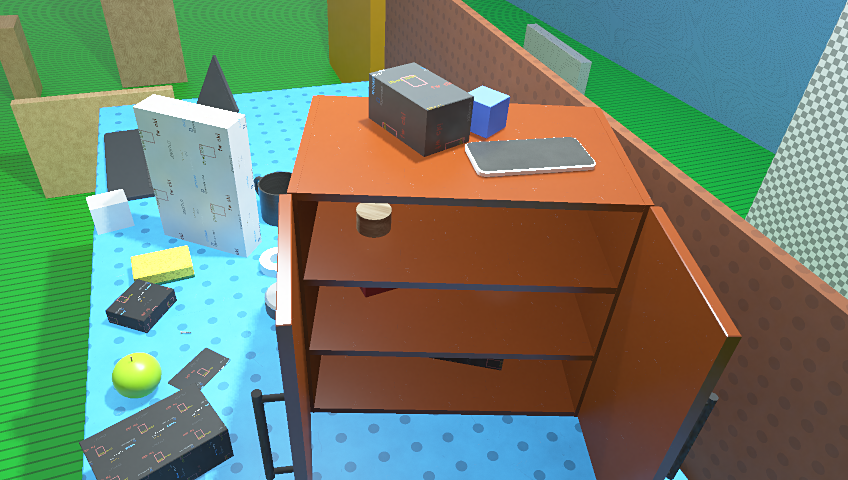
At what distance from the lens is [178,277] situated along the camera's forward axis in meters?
1.146

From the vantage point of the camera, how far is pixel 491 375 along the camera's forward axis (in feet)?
3.298

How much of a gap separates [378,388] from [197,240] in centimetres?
51.6

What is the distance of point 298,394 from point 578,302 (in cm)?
51.3

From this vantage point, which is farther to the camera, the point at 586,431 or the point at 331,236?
the point at 586,431

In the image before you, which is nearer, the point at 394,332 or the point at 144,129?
the point at 394,332

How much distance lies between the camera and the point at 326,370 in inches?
39.10

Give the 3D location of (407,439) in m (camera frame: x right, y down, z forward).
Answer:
(-0.024, 0.295, 0.914)

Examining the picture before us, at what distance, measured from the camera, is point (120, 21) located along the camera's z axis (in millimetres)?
3233

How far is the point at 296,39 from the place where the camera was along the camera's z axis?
163.92 inches

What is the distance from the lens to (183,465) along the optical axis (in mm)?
814

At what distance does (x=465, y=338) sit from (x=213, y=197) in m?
0.563

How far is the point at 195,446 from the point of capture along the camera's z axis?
31.99 inches

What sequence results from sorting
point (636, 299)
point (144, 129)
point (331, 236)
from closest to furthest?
point (636, 299) → point (331, 236) → point (144, 129)

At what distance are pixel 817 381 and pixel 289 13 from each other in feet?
14.838

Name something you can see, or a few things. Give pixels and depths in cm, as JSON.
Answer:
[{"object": "block", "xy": [110, 211], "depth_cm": 123.0}]

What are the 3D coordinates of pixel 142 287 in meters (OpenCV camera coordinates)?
(-0.496, 0.084, 1.090)

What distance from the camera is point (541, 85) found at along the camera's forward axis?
3.568ft
